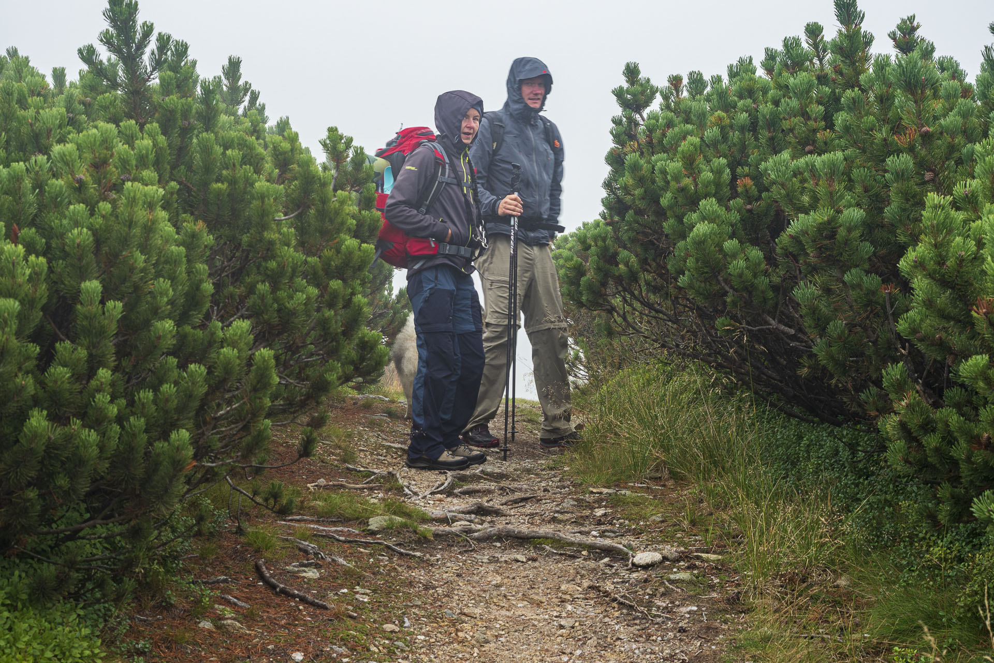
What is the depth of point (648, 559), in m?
3.959
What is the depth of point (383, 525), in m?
4.402
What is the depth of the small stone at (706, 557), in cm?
393.9
